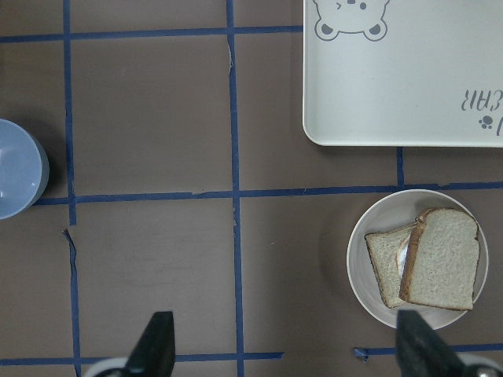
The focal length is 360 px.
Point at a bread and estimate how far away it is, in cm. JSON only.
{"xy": [442, 251], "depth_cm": 48.4}
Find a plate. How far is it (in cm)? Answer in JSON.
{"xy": [397, 210], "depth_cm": 52.4}
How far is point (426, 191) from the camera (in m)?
0.50
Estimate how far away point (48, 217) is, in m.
0.53
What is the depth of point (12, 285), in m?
0.53
